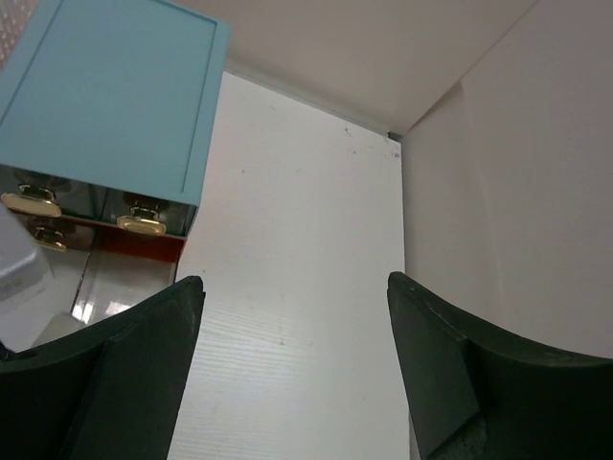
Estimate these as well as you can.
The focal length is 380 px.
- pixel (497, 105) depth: 19.3 inches.
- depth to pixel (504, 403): 2.4 inches.
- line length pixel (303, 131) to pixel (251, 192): 5.9 inches.
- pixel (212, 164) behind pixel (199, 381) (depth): 4.5 inches.
